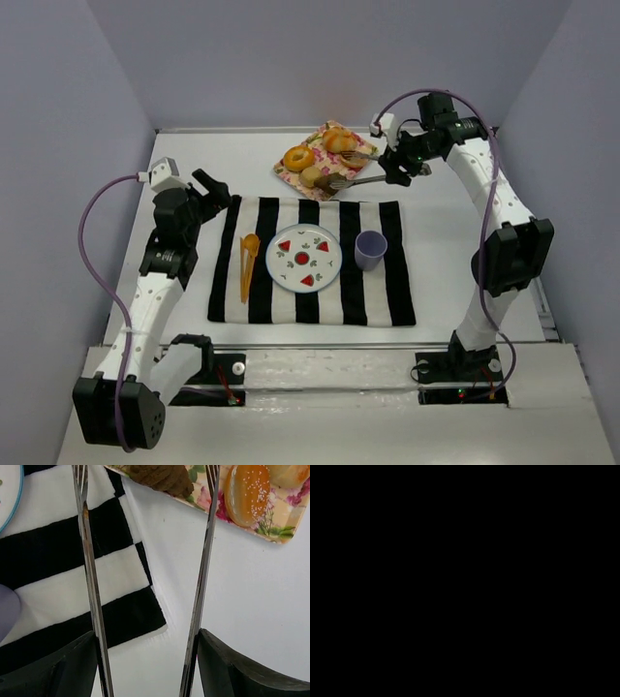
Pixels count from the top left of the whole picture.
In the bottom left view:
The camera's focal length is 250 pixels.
**Is the plate seen at (2,496) within a radius of 13 centimeters around the gripper fingertips?**
No

**How far away from the fingertips is the bread seen at (158,471)? In centimeters, please.**
18.8

